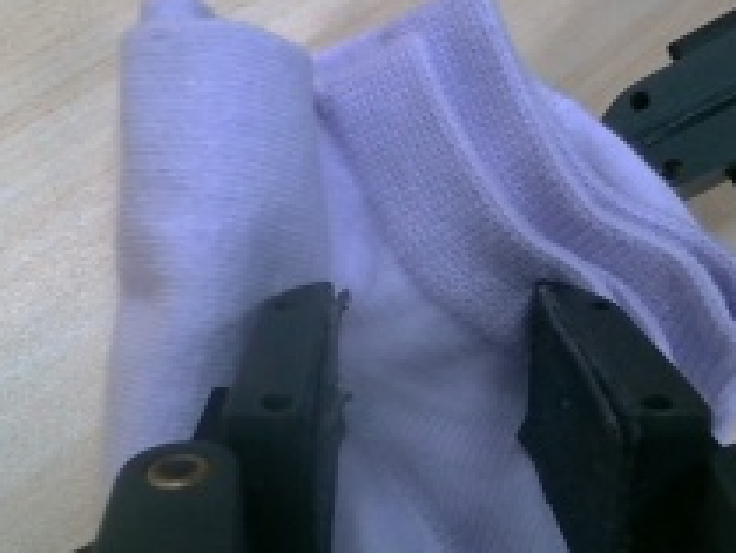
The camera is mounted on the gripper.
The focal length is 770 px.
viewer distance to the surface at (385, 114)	107 mm
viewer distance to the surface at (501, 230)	101 mm
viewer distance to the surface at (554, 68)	143 mm
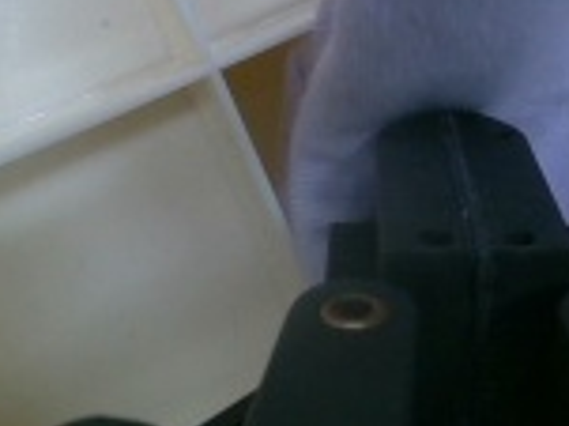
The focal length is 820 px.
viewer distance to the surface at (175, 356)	154 mm
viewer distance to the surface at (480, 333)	78 mm
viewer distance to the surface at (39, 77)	139 mm
